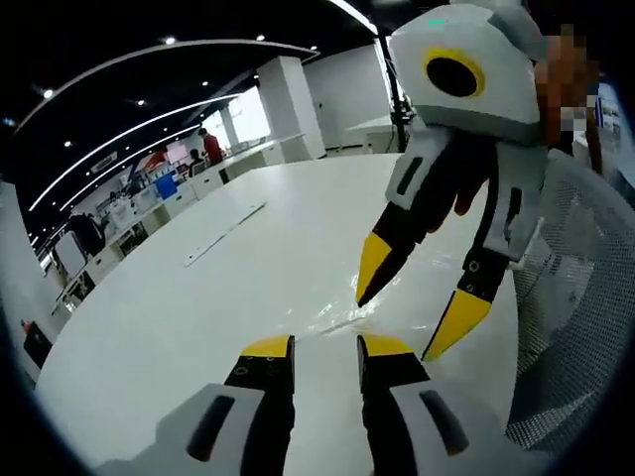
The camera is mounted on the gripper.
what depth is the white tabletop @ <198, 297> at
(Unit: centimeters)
31 centimeters.
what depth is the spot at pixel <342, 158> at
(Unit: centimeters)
85 centimeters.
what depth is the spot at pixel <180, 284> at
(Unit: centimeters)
36 centimeters.
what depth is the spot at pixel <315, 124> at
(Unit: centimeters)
401 centimeters.
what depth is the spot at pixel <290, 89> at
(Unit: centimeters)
340 centimeters.
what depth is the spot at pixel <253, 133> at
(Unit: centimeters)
506 centimeters.
